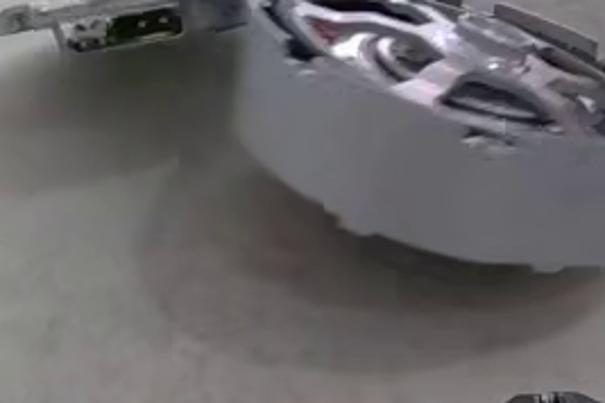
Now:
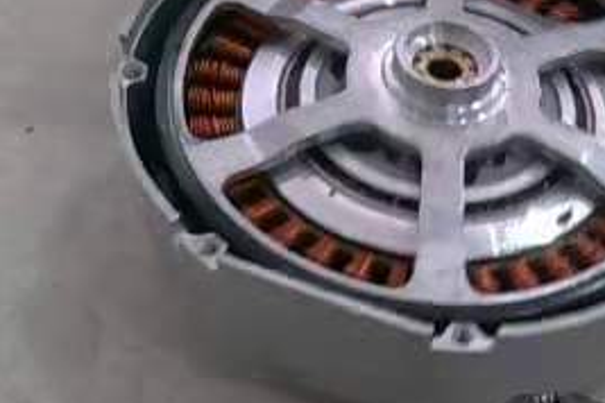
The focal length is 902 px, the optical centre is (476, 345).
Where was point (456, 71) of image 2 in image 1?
moved
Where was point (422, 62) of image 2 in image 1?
moved
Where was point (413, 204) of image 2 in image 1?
moved
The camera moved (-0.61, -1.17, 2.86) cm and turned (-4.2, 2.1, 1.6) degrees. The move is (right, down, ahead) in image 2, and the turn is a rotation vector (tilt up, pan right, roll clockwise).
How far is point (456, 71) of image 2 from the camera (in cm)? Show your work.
Match in image 1: it moved, so can't triangulate
Estimated depth ≈ 13.3 cm
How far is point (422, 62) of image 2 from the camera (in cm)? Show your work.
Match in image 1: it moved, so can't triangulate
Estimated depth ≈ 13.1 cm
